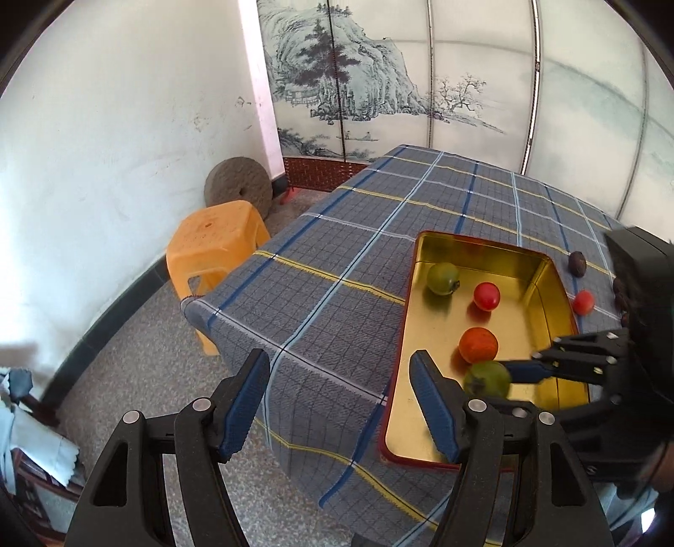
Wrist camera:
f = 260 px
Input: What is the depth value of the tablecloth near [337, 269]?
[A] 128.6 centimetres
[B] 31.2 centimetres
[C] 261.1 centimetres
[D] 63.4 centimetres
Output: B
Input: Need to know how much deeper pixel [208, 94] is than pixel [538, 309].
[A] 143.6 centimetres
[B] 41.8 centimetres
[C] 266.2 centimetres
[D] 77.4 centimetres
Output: D
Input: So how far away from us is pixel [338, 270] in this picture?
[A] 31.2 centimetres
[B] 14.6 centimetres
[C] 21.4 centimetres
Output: A
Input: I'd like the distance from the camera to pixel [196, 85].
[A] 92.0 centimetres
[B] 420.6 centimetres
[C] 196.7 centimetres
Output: A
